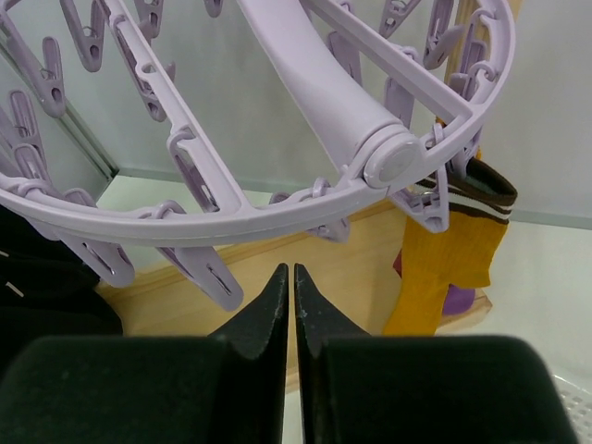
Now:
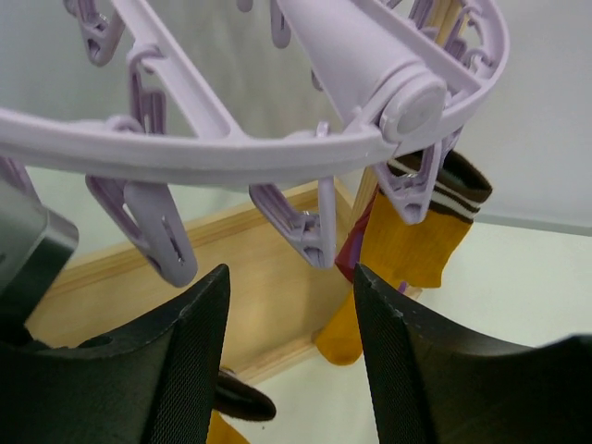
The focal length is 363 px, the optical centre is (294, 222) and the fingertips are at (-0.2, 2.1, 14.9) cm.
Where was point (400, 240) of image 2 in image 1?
[438, 245]
